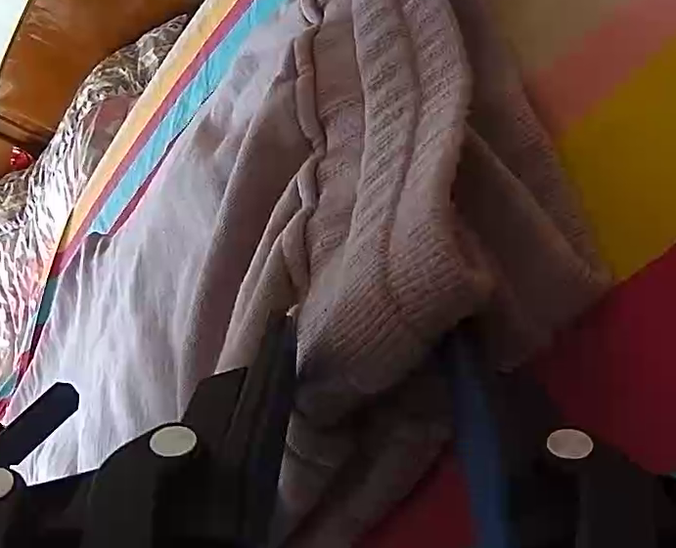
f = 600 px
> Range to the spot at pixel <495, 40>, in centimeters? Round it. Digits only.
16
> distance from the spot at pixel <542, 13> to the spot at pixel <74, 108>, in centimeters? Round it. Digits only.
176
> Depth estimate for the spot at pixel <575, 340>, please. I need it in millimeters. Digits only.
124
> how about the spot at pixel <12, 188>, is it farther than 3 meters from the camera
no
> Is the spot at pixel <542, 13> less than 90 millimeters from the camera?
no
